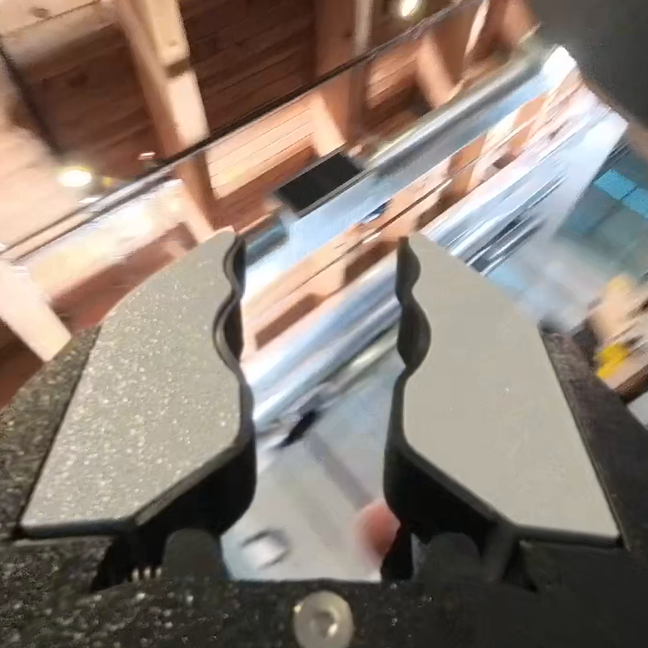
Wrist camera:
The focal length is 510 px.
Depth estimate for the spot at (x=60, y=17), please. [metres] 2.219 metres.
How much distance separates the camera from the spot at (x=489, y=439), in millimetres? 76 millimetres.
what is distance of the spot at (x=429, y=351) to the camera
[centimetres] 9.1 centimetres.
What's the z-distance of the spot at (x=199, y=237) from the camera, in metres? 3.666 metres.
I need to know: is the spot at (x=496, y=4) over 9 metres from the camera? No.
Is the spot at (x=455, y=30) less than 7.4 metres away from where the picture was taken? Yes.
